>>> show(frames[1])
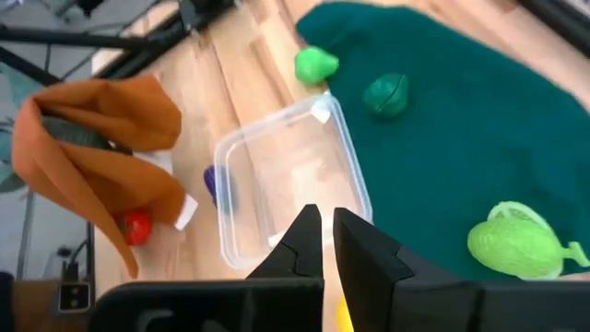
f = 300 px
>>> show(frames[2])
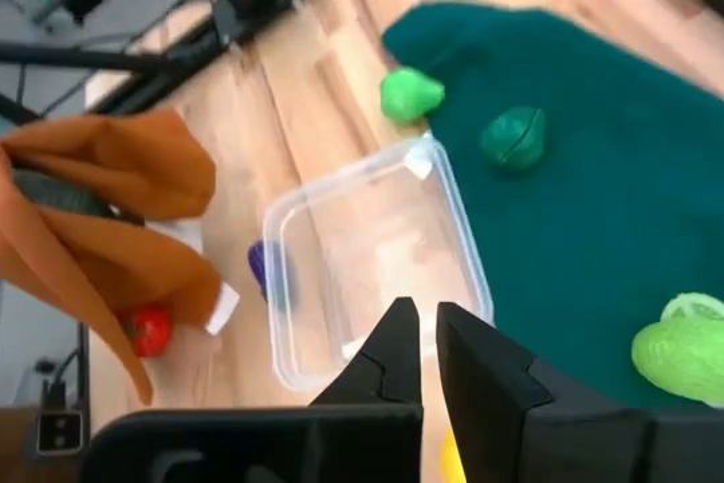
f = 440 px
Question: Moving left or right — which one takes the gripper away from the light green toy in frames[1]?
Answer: Left

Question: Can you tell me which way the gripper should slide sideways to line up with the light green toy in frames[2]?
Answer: Right

